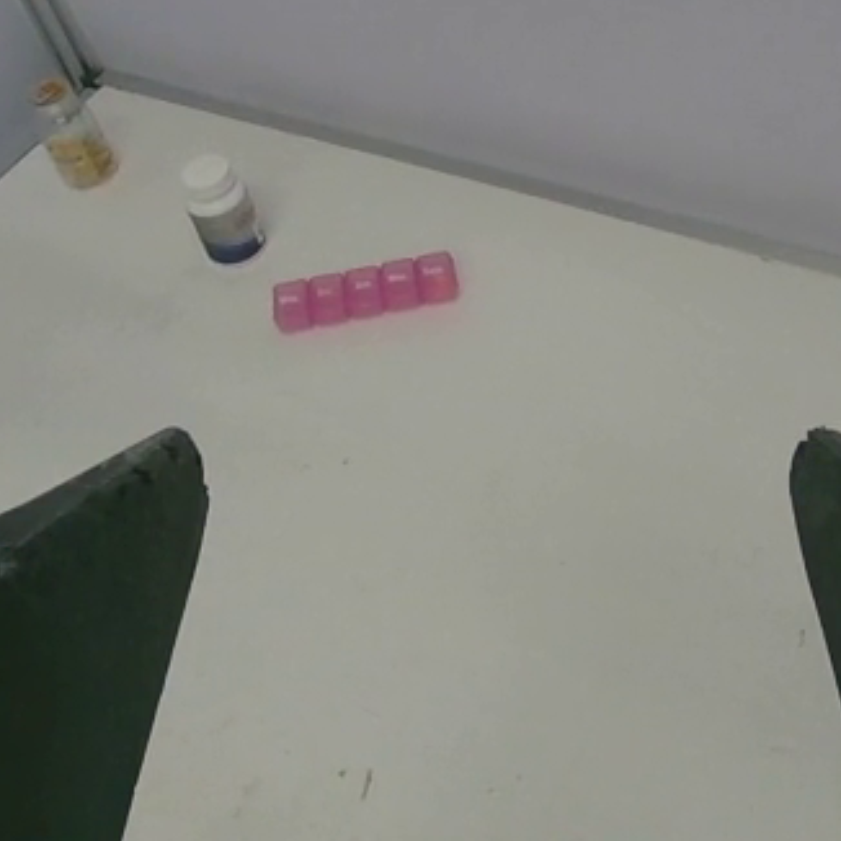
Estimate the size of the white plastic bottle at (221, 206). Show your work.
Physical span: about 9.1 cm
Edge pixels: (204, 155), (239, 260)
Span in pixels = sqrt((239 - 204)^2 + (260 - 155)^2) = 111 px
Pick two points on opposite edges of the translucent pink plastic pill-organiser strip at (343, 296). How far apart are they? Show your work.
Physical span: about 14.2 cm
Edge pixels: (275, 310), (455, 274)
Span in pixels = sqrt((455 - 275)^2 + (310 - 274)^2) = 184 px
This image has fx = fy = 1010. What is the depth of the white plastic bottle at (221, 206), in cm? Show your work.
Distance from the camera = focal length * physical span / span in pixels = 1010 * 9.1 / 111 = 82.8 cm
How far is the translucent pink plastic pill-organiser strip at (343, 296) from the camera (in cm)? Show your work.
Distance from the camera = focal length * physical span / span in pixels = 1010 * 14.2 / 184 = 77.9 cm
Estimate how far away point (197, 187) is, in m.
0.79
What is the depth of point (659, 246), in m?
0.80
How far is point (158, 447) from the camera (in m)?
0.13
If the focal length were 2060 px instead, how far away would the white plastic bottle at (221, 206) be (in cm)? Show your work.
Distance from the camera = focal length * physical span / span in pixels = 2060 * 9.1 / 111 = 168.9 cm
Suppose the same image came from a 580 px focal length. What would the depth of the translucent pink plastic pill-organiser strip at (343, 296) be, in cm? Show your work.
Distance from the camera = focal length * physical span / span in pixels = 580 * 14.2 / 184 = 44.8 cm
